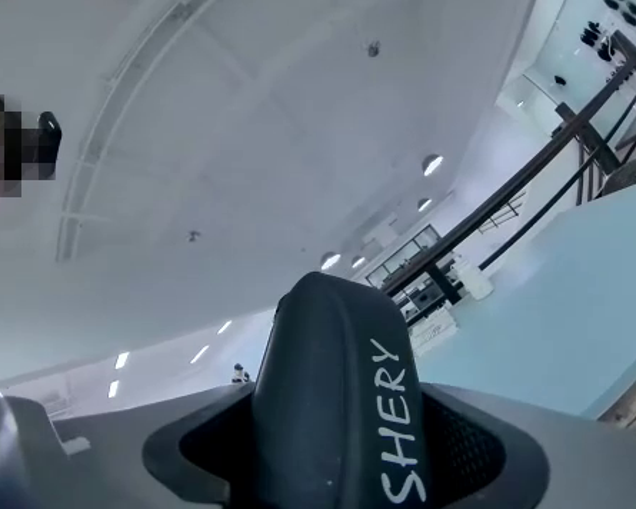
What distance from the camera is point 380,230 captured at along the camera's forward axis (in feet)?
23.062

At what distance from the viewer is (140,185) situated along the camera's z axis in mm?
2190

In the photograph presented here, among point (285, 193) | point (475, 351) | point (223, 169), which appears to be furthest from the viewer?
point (285, 193)

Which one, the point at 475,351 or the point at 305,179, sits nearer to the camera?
the point at 475,351

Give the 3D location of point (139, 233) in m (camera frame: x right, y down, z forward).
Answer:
(-2.471, -0.332, 2.567)

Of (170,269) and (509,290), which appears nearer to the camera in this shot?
(509,290)

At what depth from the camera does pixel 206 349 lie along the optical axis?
248.71 inches

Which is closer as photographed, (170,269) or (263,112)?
(263,112)

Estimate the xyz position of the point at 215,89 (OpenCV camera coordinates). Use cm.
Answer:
(-114.9, -183.5, 201.0)

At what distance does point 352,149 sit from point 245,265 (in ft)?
10.905

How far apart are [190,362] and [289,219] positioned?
5.864 metres

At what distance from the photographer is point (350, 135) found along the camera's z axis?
3.864 meters

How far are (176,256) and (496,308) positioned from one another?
4.032 meters

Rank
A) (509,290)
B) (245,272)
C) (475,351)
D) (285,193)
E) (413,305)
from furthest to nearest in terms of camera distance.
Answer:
(413,305)
(245,272)
(285,193)
(509,290)
(475,351)

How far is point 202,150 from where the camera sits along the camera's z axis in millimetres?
2483

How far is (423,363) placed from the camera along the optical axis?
1.908 ft

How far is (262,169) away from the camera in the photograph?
335.8 cm

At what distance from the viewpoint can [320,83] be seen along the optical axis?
8.944 feet

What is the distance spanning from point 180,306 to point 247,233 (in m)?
2.176

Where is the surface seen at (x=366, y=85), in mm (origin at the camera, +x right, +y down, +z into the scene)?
(758, -2860, 3117)

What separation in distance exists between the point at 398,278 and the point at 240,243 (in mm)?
3707

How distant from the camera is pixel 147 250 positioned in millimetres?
2834

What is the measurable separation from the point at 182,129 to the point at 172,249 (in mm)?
1862
